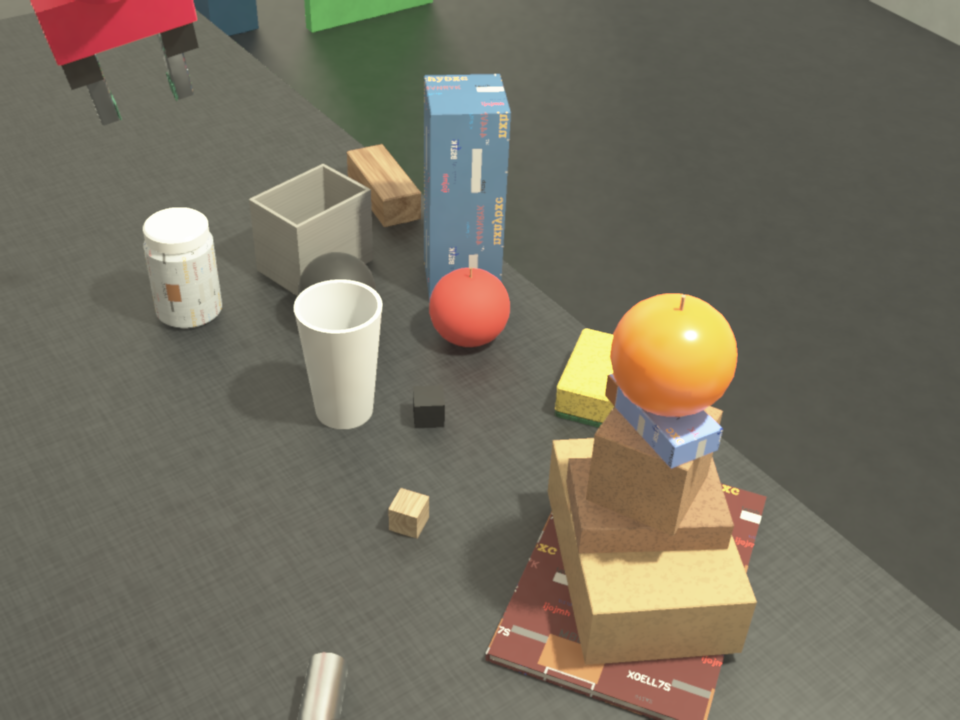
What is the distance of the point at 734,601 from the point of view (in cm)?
74.7

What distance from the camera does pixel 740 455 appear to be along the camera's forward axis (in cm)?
94.5

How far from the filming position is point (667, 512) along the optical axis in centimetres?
74.4

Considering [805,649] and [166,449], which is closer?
[805,649]

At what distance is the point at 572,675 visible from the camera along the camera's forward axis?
2.511 feet

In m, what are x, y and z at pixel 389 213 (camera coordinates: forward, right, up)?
(1.178, -0.094, 0.152)

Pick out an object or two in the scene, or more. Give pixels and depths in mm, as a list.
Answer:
- jar (182, 267): 999 mm
- bin (315, 235): 1061 mm

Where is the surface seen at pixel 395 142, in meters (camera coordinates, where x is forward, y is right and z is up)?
(3.160, -0.235, 0.604)

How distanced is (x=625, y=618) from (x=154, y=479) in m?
0.395

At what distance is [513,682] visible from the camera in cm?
77.0

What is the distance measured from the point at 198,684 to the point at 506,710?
0.678ft

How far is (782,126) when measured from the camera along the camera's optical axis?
3305 millimetres

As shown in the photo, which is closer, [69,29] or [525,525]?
[69,29]

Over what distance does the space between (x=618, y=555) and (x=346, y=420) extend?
0.922 feet

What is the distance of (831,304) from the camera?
2.649m

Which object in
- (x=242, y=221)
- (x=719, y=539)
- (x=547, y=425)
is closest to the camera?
(x=719, y=539)

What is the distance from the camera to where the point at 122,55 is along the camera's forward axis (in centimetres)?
147.4

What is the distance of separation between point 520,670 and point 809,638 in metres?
0.209
